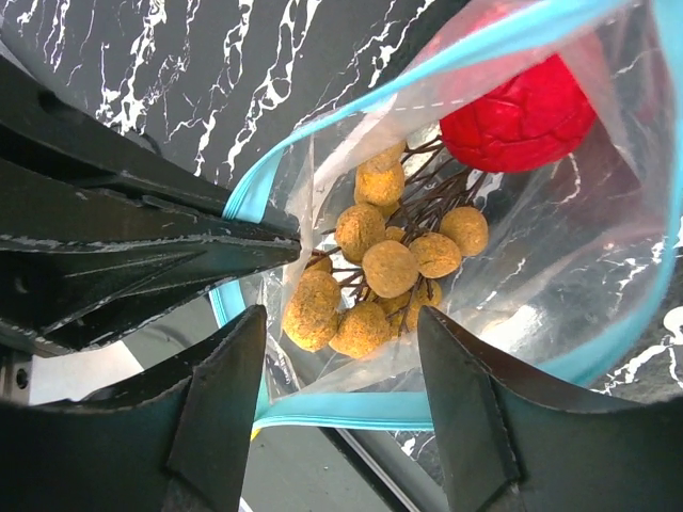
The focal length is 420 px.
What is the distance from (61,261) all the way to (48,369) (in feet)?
1.668

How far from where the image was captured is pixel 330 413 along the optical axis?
0.490 feet

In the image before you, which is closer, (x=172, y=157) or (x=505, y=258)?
(x=505, y=258)

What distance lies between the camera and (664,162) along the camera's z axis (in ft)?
0.650

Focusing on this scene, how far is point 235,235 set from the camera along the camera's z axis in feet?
0.411

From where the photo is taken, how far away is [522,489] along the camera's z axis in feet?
0.218

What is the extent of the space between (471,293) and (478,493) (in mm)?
177

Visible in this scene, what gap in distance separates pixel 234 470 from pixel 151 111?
34.7 centimetres

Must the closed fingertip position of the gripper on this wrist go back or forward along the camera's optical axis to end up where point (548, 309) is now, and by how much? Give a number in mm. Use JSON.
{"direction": "forward", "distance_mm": 83}

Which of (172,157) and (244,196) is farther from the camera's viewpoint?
(172,157)

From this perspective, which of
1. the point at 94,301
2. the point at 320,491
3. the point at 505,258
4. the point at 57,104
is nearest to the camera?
the point at 57,104

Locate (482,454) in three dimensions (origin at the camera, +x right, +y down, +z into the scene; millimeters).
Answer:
(27, 38, 81)

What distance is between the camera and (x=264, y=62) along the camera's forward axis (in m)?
0.300

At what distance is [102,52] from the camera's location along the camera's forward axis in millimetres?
383

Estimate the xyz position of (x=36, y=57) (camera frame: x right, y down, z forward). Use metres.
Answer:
(-0.326, -0.215, 0.436)

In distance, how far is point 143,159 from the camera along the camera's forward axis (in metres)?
0.111

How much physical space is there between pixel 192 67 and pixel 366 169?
23.9 centimetres

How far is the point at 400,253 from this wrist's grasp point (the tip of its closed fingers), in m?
0.033

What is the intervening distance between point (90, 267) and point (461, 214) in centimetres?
14.5

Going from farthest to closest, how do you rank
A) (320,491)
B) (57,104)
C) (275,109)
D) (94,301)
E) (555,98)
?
(320,491)
(275,109)
(555,98)
(94,301)
(57,104)

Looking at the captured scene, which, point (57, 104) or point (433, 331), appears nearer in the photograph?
point (57, 104)

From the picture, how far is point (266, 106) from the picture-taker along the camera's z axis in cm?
30.4

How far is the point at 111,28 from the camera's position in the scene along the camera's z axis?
0.373 m

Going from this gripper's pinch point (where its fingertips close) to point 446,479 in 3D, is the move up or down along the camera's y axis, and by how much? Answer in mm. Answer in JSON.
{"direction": "down", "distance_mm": 39}

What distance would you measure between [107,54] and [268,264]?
35.8 centimetres

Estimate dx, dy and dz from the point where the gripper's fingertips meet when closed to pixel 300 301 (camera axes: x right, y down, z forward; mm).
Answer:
(-18, -2, 30)

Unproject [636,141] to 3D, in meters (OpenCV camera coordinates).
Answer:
(0.142, -0.058, 0.202)
